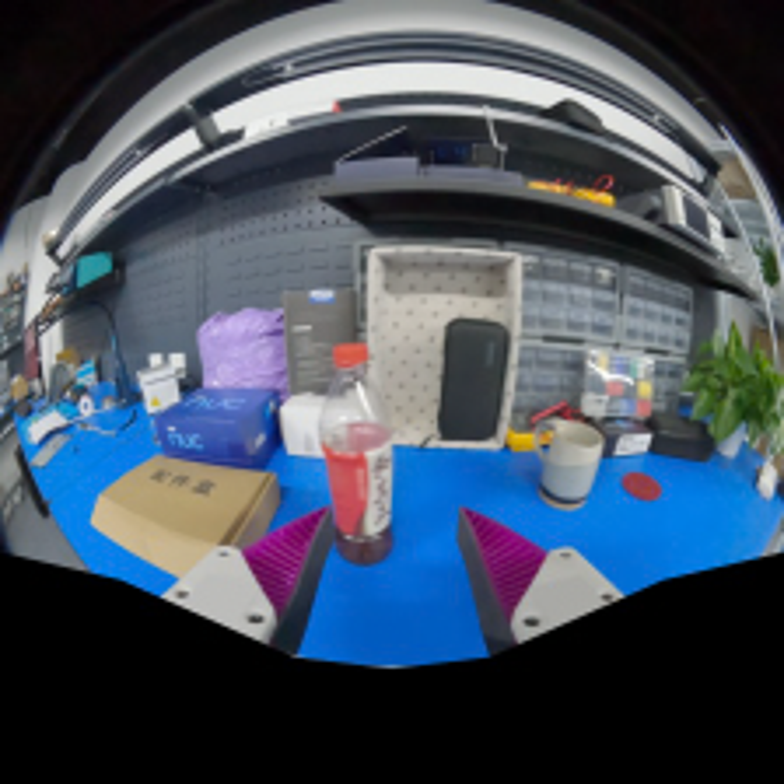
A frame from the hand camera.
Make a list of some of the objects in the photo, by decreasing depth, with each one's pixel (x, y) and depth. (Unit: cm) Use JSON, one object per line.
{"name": "white box", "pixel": [159, 386], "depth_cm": 69.3}
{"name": "purple plastic bag", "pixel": [243, 348], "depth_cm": 56.4}
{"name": "dark gray box", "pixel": [316, 320], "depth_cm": 53.8}
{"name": "black case", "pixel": [470, 404], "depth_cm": 51.9}
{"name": "white box", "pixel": [299, 418], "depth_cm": 50.7}
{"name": "blue box", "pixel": [239, 428], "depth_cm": 40.8}
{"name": "gray mug", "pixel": [572, 463], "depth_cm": 34.1}
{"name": "brown cardboard box", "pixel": [169, 512], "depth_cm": 24.9}
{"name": "plastic bottle", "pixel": [355, 432], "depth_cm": 24.0}

